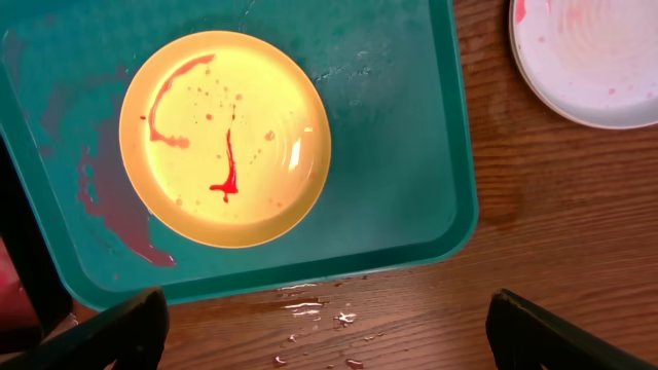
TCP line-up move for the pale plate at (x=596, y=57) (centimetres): 21.6 to the right and 5.4 up
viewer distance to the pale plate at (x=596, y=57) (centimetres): 26.6
